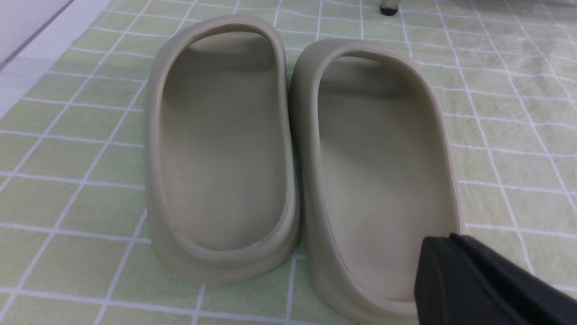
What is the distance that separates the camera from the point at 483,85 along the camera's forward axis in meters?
0.39

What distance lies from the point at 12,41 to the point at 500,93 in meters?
0.46

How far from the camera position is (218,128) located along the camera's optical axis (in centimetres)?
28.8

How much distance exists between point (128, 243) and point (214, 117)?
105mm

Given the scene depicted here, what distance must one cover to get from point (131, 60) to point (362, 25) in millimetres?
250

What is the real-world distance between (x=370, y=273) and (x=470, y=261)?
12.3 cm

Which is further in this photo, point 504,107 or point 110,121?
point 504,107

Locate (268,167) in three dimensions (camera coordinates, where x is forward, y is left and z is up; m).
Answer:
(0.259, 0.014, 0.000)

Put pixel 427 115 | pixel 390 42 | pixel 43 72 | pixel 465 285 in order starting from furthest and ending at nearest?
pixel 390 42
pixel 43 72
pixel 427 115
pixel 465 285

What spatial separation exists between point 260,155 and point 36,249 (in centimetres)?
14.0

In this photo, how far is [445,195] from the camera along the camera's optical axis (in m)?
0.25

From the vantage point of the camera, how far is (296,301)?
8.70 inches

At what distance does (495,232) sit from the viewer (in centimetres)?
26.5

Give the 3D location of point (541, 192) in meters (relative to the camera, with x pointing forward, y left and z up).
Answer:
(0.294, -0.180, -0.018)

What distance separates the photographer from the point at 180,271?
22.2 centimetres

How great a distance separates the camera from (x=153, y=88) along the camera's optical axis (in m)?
0.25

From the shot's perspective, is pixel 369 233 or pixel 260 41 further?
pixel 260 41

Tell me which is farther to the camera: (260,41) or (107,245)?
(260,41)

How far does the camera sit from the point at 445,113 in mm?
353

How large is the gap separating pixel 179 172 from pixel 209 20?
0.10m

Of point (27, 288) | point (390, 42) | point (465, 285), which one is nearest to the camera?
point (465, 285)

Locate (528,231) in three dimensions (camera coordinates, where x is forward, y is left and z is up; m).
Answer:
(0.268, -0.156, -0.042)

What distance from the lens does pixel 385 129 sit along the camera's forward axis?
0.978 feet
